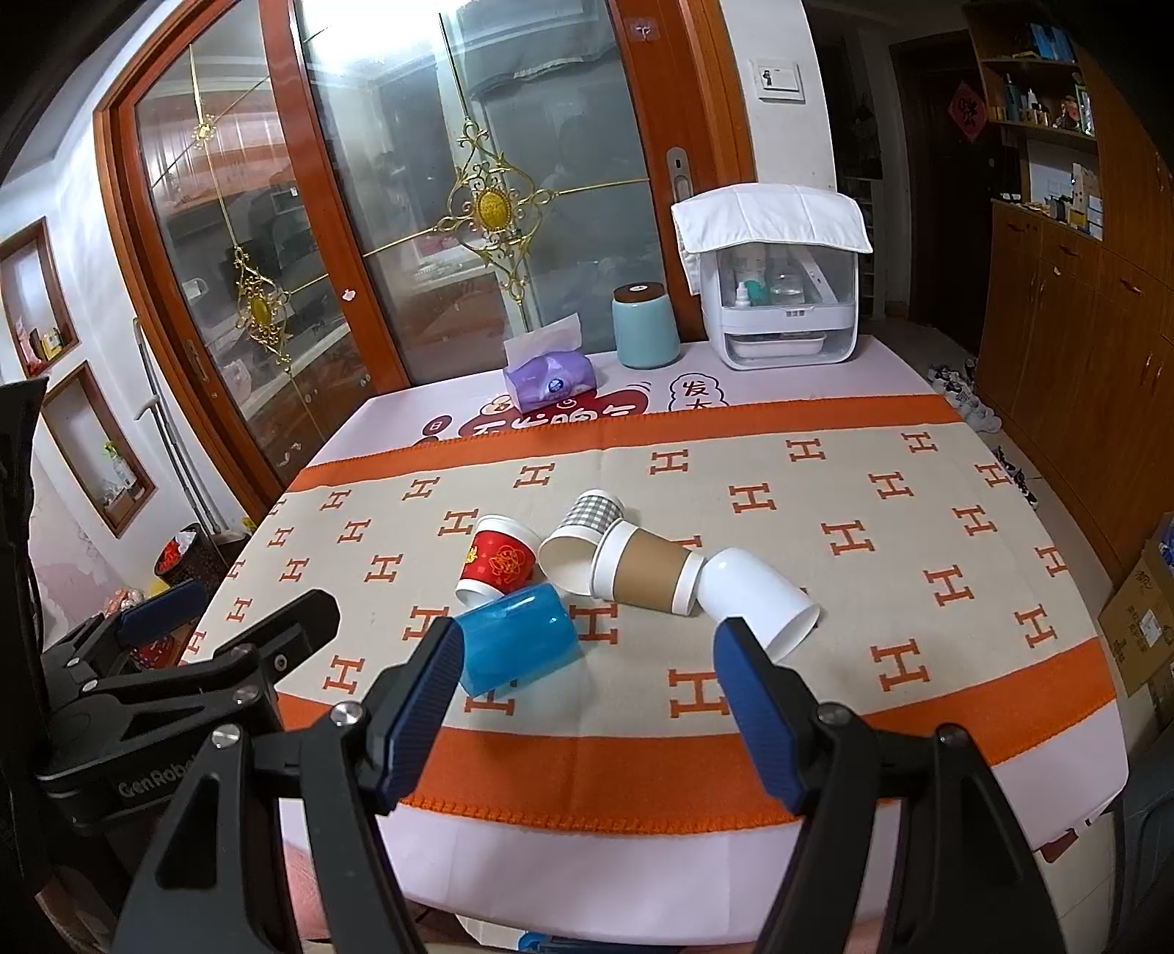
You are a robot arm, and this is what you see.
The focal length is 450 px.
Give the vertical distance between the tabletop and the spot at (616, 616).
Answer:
It's 0.0 cm up.
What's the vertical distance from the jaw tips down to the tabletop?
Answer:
I'd estimate 21.2 cm.
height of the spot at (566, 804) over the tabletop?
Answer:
Its height is 0.0 cm.
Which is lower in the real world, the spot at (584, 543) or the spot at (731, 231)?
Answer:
It's the spot at (584, 543).
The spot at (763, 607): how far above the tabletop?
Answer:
It's 5.2 cm up.
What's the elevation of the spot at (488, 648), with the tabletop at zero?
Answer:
It's 4.6 cm up.
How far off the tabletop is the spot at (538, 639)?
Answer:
Its height is 4.0 cm.
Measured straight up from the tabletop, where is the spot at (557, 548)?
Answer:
It's 5.3 cm up.
